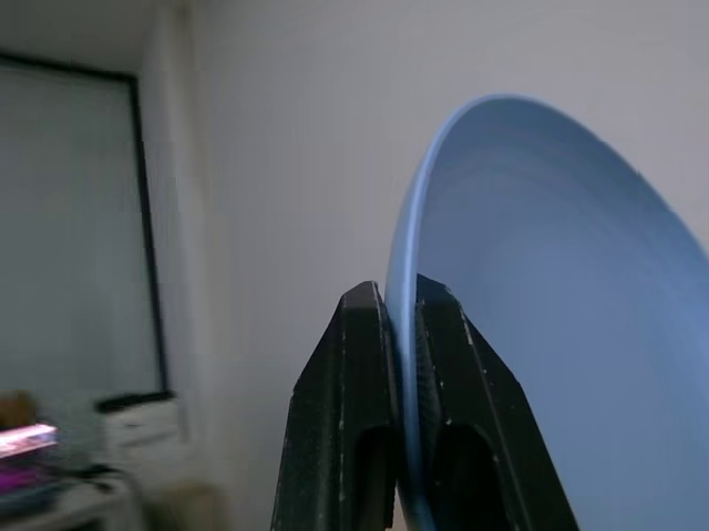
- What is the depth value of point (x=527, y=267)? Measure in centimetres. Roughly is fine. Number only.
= 16
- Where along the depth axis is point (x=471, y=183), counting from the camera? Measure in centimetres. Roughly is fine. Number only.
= 14
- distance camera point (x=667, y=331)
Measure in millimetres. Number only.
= 184
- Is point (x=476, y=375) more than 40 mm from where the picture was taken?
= Yes
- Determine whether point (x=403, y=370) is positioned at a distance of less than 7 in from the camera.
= Yes
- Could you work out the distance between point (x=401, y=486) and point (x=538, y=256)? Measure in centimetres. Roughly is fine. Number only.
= 12
